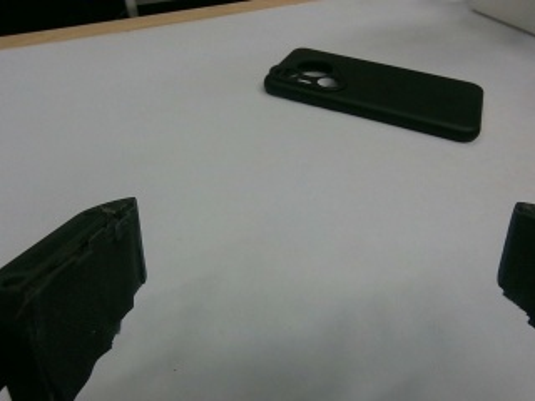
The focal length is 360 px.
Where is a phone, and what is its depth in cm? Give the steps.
Location: (377, 91)
Opposite edges: (270, 70), (481, 115)
Size in the image = sqrt((481 - 270)^2 + (115 - 70)^2) = 216 px
Actual size: about 16.3 cm
Depth = focal length * actual size / size in the image = 360 * 16.3 / 216 = 27.2 cm
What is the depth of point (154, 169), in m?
0.222
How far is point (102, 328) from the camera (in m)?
0.073
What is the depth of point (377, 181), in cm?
22.1
